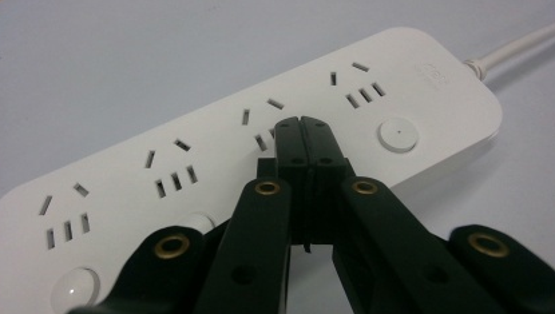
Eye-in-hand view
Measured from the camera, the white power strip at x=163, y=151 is 12cm away.
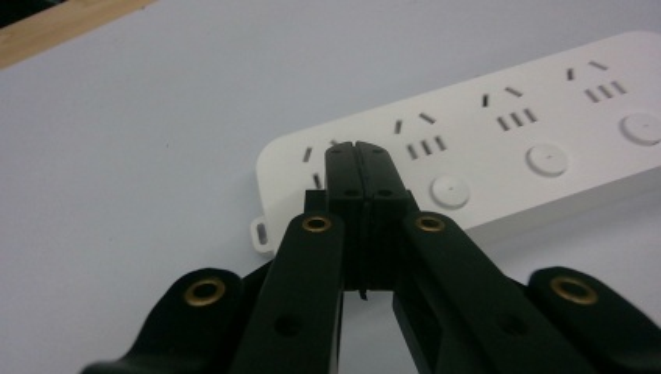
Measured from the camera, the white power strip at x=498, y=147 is 14cm away.
